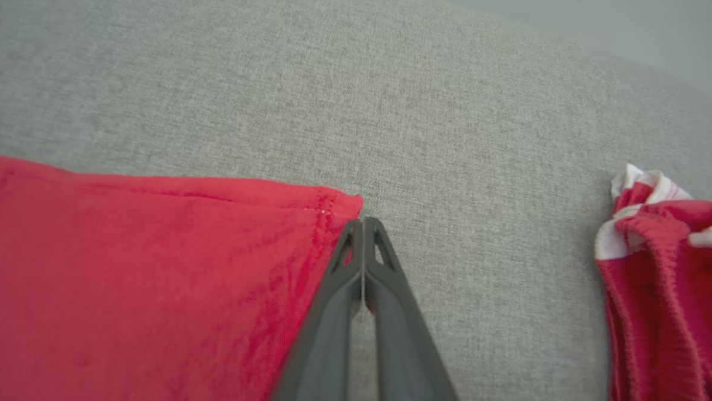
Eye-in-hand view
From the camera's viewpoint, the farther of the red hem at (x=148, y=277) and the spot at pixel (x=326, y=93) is the spot at pixel (x=326, y=93).
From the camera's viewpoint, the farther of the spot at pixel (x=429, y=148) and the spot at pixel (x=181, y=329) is the spot at pixel (x=429, y=148).
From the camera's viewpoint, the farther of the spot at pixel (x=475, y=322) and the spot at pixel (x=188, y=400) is the spot at pixel (x=475, y=322).
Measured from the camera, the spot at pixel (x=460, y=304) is 0.118 m away.
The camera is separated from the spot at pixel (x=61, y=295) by 0.090 m.
